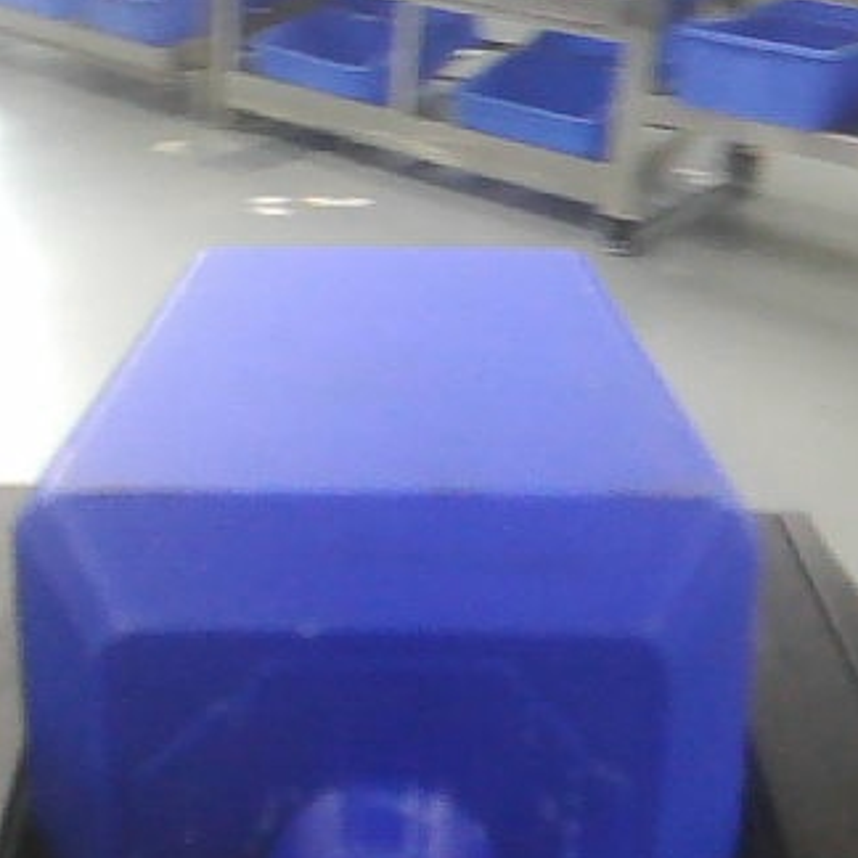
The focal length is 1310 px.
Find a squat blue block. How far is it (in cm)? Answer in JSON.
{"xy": [390, 366], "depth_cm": 10.2}
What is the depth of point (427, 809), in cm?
7.6
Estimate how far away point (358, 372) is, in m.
0.10
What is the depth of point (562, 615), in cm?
7.5
